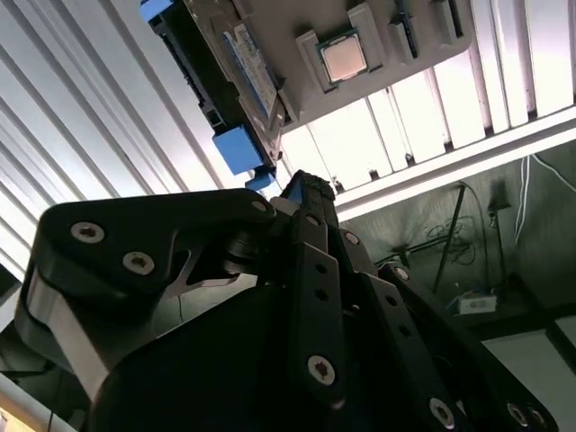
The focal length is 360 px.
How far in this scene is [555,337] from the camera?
148.4cm

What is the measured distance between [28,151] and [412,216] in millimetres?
1262

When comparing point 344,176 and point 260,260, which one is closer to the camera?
point 260,260

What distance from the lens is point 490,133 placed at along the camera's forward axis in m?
0.359

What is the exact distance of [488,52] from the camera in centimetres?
31.8

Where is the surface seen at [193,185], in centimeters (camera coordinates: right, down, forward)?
(-10.5, -3.2, 40.5)

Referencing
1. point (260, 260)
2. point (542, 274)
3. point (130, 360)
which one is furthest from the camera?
point (542, 274)

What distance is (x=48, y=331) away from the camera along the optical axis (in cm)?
8.1

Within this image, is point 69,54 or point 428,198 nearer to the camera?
point 69,54

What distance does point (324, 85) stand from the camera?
1.063 ft

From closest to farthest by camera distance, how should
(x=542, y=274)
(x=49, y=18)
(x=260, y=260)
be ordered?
(x=260, y=260) → (x=49, y=18) → (x=542, y=274)

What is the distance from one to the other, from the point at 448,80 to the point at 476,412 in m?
0.322

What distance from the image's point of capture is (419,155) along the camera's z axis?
1.221ft

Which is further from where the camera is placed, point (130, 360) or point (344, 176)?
point (344, 176)

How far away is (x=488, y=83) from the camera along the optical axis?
33.1 cm

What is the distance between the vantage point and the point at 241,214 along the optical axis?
10.3 centimetres

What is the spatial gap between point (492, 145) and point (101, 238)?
1.275 feet

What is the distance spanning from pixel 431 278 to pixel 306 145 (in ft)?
4.396

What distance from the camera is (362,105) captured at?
34.8cm

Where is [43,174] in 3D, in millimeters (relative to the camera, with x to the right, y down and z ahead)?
(-279, -46, 407)

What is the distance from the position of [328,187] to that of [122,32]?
27.9cm

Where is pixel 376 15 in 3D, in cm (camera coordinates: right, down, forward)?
(7.6, -16.8, 29.9)

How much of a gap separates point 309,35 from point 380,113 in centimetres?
10.3
